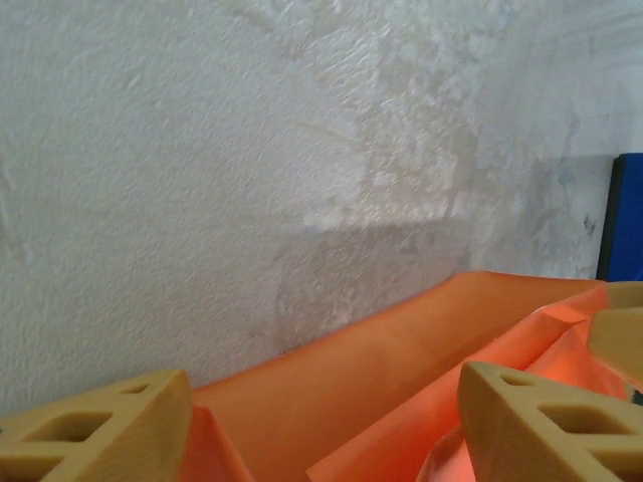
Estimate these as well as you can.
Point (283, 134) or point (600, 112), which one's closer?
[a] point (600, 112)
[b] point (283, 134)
[b]
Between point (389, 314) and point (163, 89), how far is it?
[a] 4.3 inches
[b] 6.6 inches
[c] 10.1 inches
[a]
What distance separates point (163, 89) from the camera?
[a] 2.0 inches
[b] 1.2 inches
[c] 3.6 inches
[c]
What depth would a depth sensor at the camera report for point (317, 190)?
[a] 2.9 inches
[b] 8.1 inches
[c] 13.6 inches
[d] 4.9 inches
[d]
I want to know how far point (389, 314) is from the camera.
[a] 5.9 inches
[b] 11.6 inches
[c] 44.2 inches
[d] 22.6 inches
[a]
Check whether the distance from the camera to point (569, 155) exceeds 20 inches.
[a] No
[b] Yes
[a]
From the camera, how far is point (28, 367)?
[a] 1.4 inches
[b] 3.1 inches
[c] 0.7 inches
[b]
